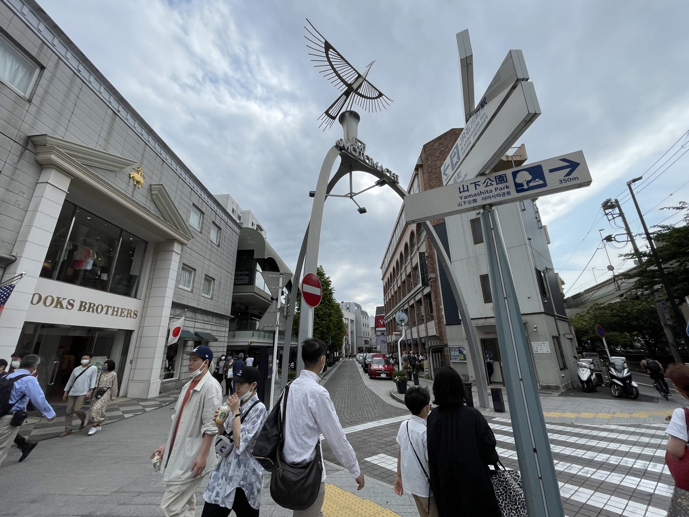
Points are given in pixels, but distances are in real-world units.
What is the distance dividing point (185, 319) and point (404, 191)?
14062mm

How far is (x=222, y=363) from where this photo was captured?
51.5ft

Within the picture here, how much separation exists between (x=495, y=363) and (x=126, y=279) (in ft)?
66.5

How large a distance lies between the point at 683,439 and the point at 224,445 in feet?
12.3

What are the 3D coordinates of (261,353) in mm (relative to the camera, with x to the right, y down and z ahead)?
(-1945, 2230, 6656)

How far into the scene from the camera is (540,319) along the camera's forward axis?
14.8 metres

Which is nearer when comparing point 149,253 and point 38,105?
point 38,105

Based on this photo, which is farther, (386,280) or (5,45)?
(386,280)

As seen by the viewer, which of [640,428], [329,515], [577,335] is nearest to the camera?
[329,515]

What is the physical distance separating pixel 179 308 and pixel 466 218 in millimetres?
17726

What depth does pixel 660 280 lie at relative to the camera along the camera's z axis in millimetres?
14805

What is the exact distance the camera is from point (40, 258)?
842 centimetres

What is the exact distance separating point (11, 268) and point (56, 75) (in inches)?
256

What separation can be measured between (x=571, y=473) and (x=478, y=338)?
13348mm

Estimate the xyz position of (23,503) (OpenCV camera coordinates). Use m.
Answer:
(-4.13, 3.16, 3.65)

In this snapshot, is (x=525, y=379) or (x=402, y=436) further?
(x=402, y=436)

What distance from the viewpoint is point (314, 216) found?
6.27 m

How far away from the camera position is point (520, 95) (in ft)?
6.67

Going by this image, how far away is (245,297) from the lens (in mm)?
25250

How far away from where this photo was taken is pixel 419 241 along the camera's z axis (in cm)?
2520

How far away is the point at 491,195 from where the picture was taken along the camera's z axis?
2.41 meters

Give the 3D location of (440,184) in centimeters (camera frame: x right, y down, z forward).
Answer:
(717, -549, 2105)

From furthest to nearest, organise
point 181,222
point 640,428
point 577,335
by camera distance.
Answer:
1. point 577,335
2. point 181,222
3. point 640,428
